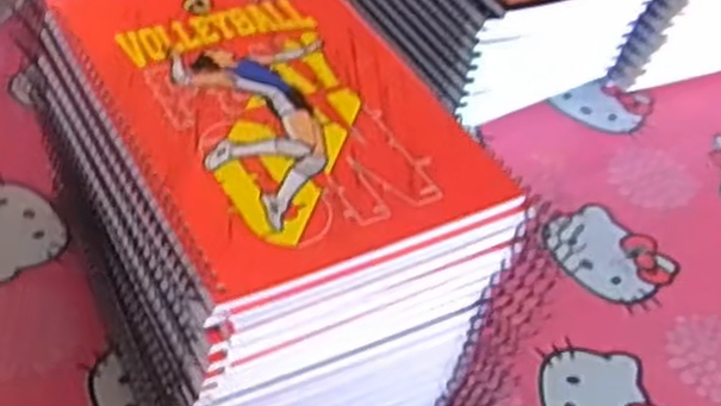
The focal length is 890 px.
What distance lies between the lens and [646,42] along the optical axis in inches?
28.48

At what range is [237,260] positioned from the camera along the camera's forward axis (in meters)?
0.346

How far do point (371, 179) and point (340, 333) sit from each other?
0.073 m

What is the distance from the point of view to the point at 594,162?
2.335 feet

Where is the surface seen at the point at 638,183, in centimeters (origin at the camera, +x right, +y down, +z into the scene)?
(20.6, -1.5, 70.1)

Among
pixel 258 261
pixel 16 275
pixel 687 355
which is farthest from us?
pixel 687 355

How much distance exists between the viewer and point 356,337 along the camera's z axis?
1.369 feet

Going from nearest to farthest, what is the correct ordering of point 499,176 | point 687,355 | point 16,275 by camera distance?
point 499,176
point 16,275
point 687,355

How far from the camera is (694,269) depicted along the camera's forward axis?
25.03 inches

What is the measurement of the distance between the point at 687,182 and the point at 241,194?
450mm

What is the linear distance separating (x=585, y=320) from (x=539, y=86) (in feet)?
0.690

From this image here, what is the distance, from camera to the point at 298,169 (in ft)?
1.258

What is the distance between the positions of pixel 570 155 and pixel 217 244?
426mm

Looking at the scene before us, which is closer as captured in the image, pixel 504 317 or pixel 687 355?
pixel 504 317

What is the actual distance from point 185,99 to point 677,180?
443 mm

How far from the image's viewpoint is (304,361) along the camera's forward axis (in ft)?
1.333

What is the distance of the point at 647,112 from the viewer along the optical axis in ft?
2.500

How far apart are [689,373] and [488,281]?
221mm

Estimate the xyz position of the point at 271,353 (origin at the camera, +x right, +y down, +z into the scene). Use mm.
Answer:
(-38, 63, 374)

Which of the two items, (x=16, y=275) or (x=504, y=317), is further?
(x=16, y=275)

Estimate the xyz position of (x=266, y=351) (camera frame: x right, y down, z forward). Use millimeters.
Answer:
(-39, 61, 368)

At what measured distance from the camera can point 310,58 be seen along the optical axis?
1.433 feet

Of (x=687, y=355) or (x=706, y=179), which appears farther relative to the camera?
(x=706, y=179)
